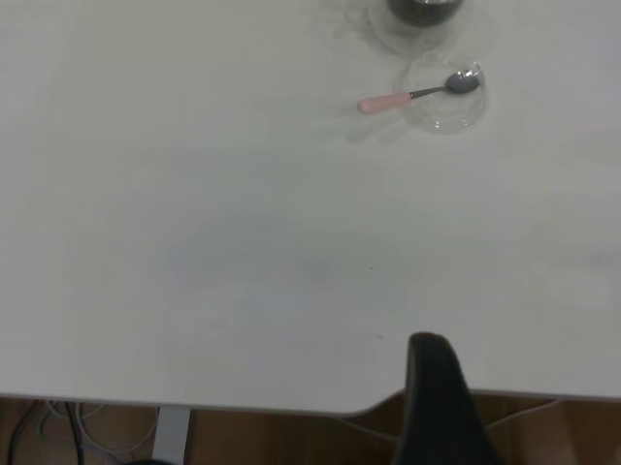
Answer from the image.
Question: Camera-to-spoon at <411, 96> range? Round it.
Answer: 56 centimetres.

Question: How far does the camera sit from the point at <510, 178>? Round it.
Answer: 53 centimetres.

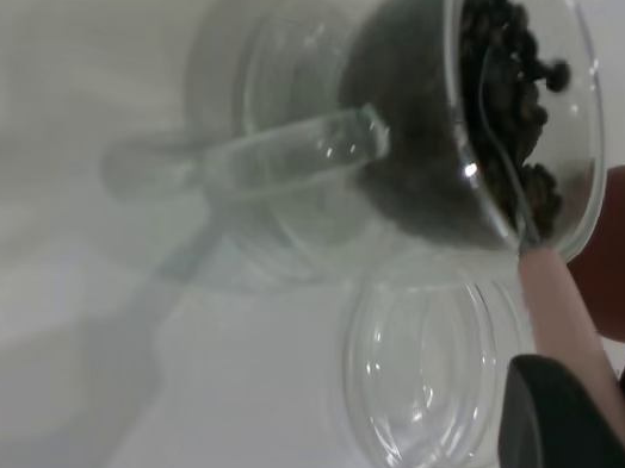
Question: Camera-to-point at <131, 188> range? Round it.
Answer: 19 centimetres.

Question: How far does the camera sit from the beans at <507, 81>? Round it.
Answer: 19 centimetres.

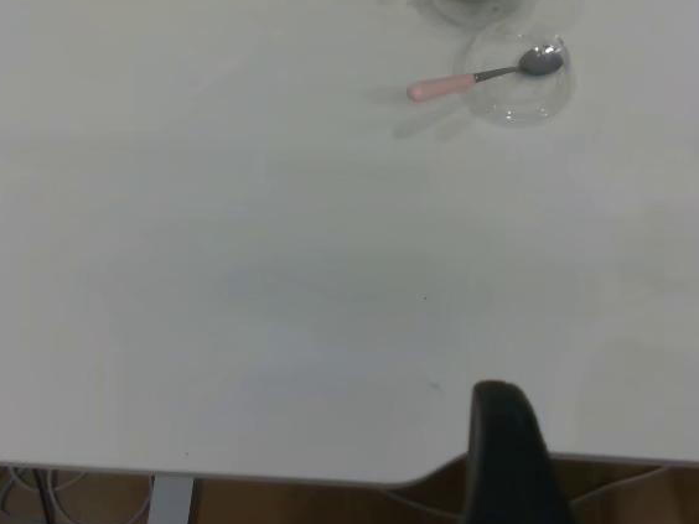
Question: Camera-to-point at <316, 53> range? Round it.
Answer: 57 centimetres.

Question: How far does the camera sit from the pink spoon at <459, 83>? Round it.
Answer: 55 centimetres.

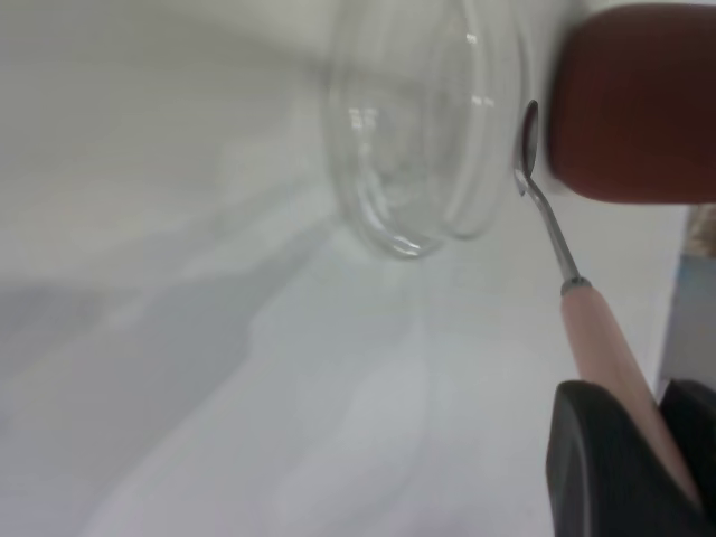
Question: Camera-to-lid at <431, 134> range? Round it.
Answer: 22 centimetres.

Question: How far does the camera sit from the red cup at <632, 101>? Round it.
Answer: 29 centimetres.

